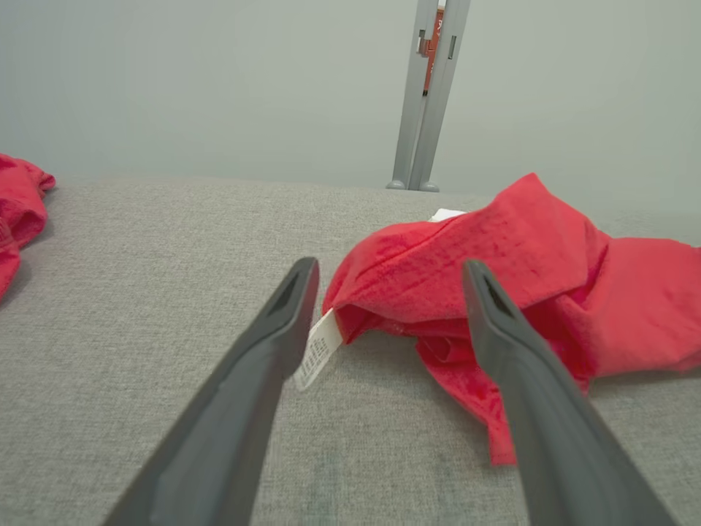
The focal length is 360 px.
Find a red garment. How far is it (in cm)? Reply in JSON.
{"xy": [636, 304], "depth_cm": 18.2}
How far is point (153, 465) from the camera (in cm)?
5.4
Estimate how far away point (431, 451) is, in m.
0.158
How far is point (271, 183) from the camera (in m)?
0.371
